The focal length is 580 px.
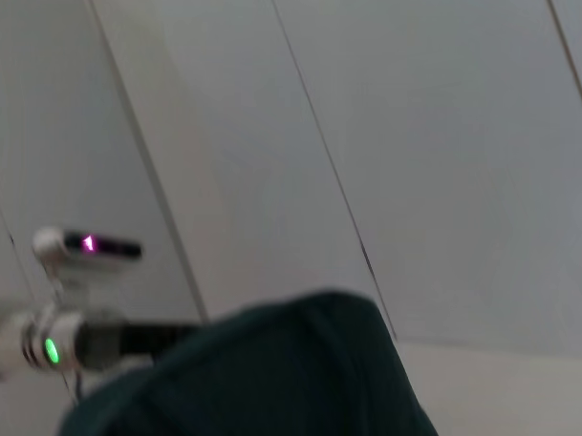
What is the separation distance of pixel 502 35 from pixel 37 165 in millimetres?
1262

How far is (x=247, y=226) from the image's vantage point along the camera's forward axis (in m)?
1.147

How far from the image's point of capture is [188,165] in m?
1.358

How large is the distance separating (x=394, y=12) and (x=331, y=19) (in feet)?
0.363

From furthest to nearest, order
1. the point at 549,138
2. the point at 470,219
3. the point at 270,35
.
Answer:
1. the point at 270,35
2. the point at 470,219
3. the point at 549,138

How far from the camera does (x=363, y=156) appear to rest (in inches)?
30.63

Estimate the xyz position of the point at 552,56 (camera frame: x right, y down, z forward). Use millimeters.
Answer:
(234, -144, 521)

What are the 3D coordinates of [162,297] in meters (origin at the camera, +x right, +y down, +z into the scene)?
(-0.348, 0.216, 1.577)

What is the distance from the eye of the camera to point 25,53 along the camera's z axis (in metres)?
1.497

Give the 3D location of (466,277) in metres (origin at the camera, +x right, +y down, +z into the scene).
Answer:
(0.210, 0.071, 0.693)

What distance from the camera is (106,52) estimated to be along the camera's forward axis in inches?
61.51

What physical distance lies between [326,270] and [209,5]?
485 mm

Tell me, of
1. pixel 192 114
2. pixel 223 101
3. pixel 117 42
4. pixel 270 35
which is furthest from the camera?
pixel 117 42

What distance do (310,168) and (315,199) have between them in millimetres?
52

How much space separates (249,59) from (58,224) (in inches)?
32.46

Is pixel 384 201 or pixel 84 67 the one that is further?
pixel 84 67

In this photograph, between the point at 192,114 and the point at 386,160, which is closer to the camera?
the point at 386,160

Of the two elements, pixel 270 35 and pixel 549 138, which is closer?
pixel 549 138

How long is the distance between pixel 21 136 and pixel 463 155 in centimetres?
122.0

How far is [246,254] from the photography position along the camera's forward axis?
3.967 feet

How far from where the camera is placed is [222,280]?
4.649 ft

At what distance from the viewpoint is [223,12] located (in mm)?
947

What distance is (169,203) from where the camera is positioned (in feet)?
5.162
